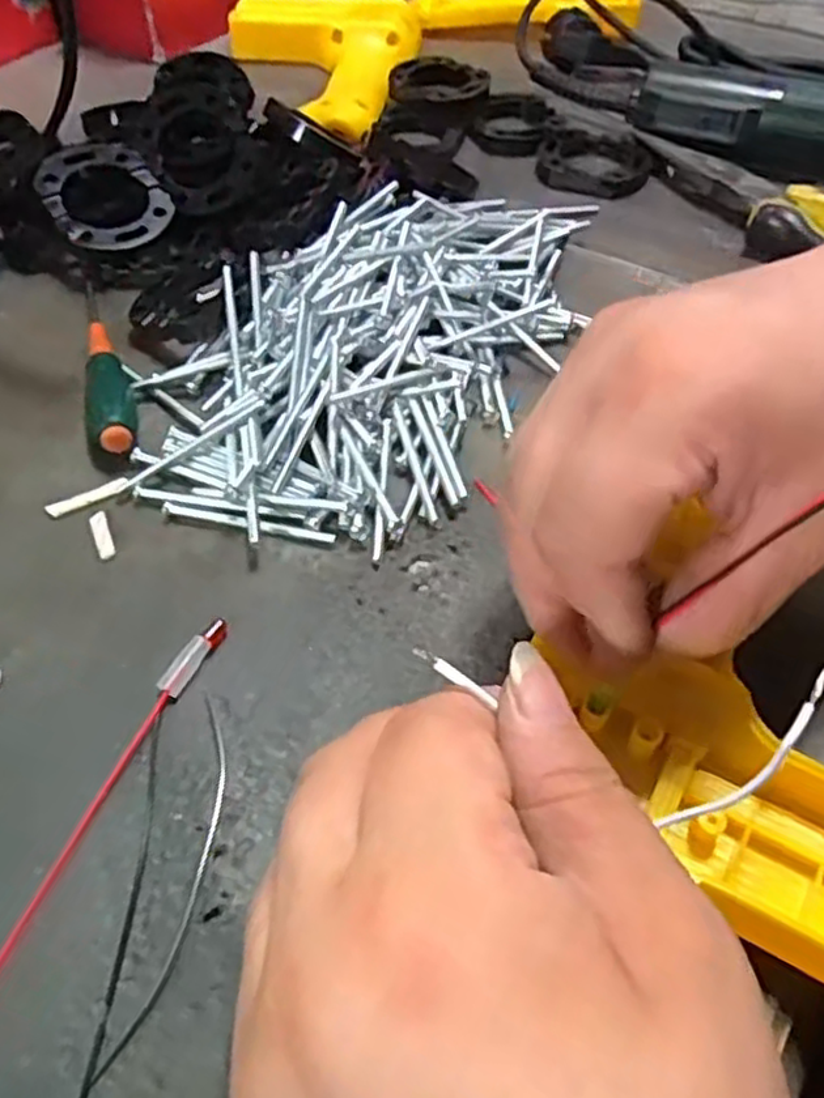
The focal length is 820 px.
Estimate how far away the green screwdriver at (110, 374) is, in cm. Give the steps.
Opposite edges: (88, 281), (102, 465)
Physical span across the view ≈ 7.4 cm
Span in pixels = sqrt((102 - 88)^2 + (465 - 281)^2) = 185 px
Distance from the camera = focal length * physical span / span in pixels = 820 * 7.4 / 185 = 32.8 cm
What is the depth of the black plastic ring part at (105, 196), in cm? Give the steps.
Opposite edges: (38, 196), (171, 197)
Physical span across the view ≈ 5.9 cm
Span in pixels = sqrt((171 - 38)^2 + (197 - 196)^2) = 133 px
Distance from the camera = focal length * physical span / span in pixels = 820 * 5.9 / 133 = 36.4 cm
